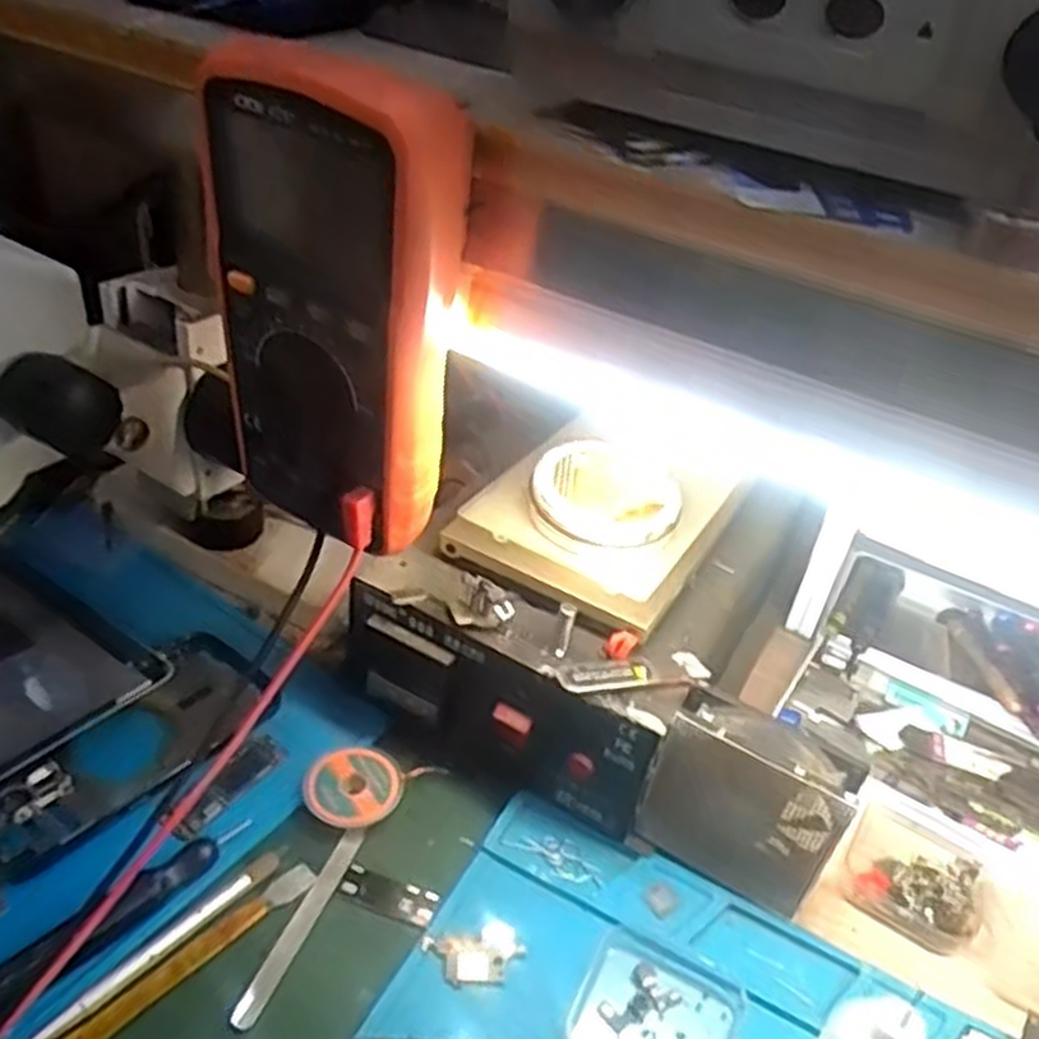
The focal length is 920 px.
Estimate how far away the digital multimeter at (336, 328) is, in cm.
33.0
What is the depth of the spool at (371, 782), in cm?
43.7
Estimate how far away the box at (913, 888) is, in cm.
43.3
